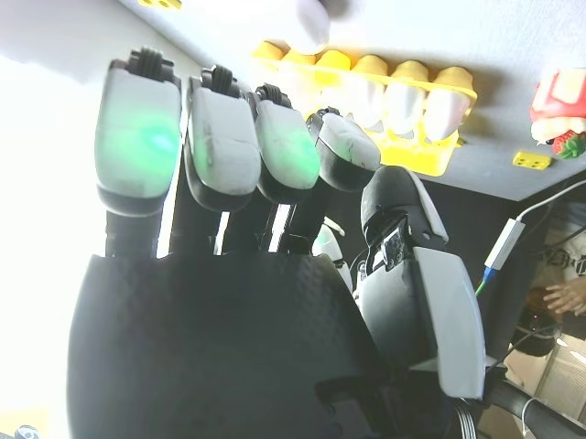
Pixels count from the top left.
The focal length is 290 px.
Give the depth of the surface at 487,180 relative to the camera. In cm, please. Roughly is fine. 57 centimetres, roughly.
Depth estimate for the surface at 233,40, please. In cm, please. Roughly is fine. About 39 centimetres from the camera.
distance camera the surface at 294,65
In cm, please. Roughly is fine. I'd say 33 centimetres.
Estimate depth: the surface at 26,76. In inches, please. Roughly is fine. That's 13 inches.
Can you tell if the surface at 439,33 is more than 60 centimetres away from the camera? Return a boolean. false
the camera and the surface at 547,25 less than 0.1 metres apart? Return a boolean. false
